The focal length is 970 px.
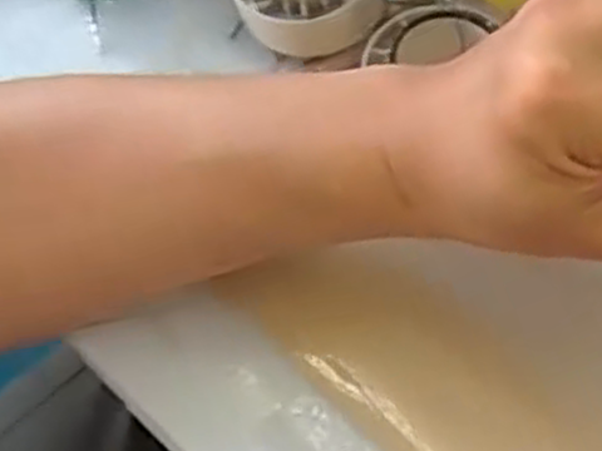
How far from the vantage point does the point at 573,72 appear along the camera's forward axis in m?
0.24

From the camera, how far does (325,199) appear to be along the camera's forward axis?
31.3cm

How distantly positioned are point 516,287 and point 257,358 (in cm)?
10.2

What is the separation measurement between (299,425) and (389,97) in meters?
0.13

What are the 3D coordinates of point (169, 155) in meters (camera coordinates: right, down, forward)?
(-0.041, -0.022, 0.321)

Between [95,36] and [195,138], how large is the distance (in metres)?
0.14

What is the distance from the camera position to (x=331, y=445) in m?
0.35

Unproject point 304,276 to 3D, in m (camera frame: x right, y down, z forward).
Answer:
(0.002, 0.019, 0.367)

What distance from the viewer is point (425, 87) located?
302mm

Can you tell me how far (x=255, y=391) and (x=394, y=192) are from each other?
109 millimetres

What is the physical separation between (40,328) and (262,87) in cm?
11.9

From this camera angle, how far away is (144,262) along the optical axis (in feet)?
1.11

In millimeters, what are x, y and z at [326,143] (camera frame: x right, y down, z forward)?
(9, -25, 300)

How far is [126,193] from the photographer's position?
0.32m

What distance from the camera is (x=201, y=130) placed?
0.32 m

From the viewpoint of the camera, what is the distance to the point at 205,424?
36.2cm

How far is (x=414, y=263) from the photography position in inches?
13.98
